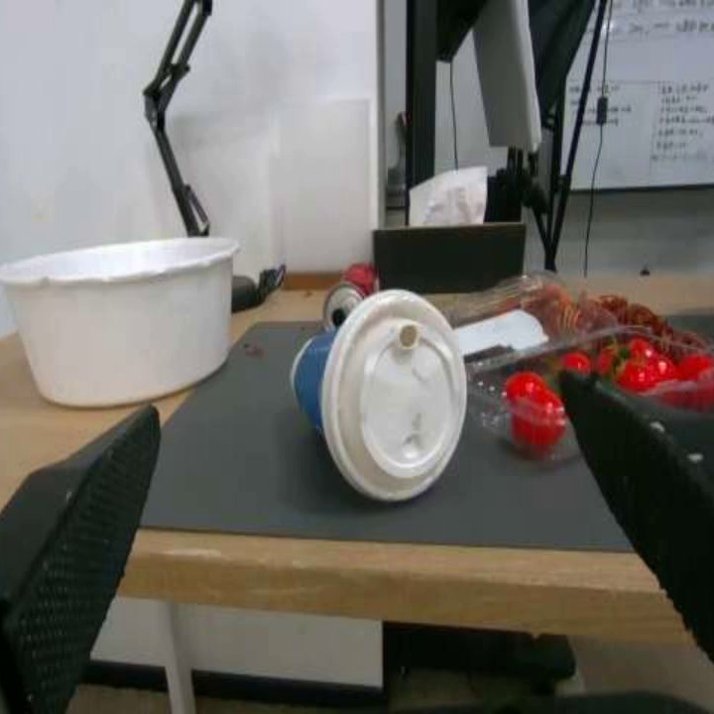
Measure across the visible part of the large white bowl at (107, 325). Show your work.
Actual size ≈ 18.0 cm
Endpoints: (22, 339), (230, 306)
Apparent size = √((230 - 22)² + (339 - 306)²) = 211 px
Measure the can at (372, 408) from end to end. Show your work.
Actual size ≈ 8.7 cm
Endpoints: (324, 439), (460, 353)
Apparent size = √((460 - 324)² + (439 - 353)²) = 161 px
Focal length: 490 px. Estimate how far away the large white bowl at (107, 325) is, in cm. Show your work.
Distance from the camera = focal length × actual size / apparent size = 490 × 18.0 / 211 = 41.8 cm
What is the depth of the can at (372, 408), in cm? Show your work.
Distance from the camera = focal length × actual size / apparent size = 490 × 8.7 / 161 = 26.5 cm
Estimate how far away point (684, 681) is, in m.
1.13
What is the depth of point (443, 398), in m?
0.27
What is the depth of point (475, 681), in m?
1.15
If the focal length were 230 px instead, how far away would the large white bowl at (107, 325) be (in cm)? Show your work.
Distance from the camera = focal length × actual size / apparent size = 230 × 18.0 / 211 = 19.6 cm
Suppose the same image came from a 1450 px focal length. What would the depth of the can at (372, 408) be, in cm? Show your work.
Distance from the camera = focal length × actual size / apparent size = 1450 × 8.7 / 161 = 78.4 cm
